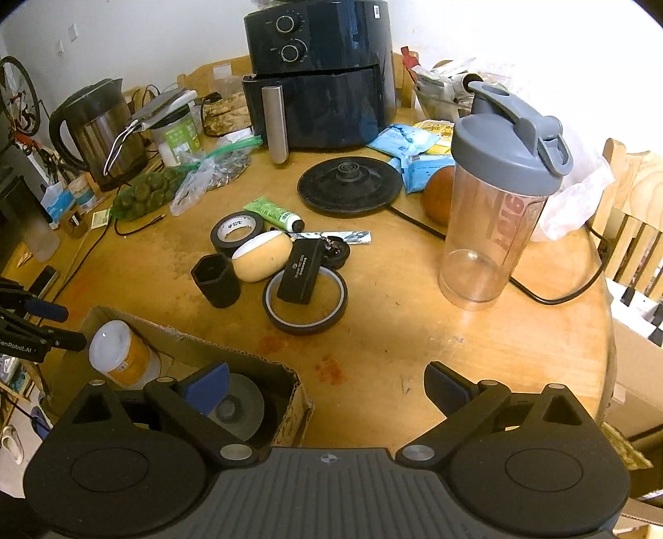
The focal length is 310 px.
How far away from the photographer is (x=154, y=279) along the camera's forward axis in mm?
373

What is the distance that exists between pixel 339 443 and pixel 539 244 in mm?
346

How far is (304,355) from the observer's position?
28.6 cm

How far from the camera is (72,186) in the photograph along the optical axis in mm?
492

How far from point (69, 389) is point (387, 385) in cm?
32.5

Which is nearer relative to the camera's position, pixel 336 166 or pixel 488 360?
pixel 488 360

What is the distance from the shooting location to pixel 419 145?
1.495ft

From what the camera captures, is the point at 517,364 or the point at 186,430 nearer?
the point at 186,430

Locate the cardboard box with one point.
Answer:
(296, 398)

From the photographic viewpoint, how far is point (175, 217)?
45.6 cm

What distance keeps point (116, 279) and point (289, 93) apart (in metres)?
0.396

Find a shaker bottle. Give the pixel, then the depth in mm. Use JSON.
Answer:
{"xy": [497, 199], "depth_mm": 188}

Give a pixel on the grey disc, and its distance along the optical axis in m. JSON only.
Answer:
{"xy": [245, 407], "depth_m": 0.212}

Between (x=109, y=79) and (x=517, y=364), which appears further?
(x=109, y=79)

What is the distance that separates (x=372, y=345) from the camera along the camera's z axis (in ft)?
0.937

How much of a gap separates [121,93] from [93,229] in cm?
33.4

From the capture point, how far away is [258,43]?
0.407m

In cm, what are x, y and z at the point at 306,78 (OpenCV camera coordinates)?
(-3.4, -32.8, 40.4)

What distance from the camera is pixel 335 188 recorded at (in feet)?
1.356

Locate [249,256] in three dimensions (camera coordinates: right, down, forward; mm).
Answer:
(-81, -34, 310)
